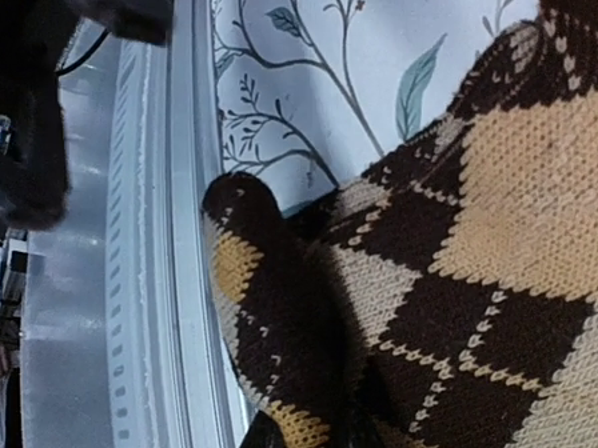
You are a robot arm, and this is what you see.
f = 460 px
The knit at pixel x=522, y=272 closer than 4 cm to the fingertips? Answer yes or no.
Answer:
no
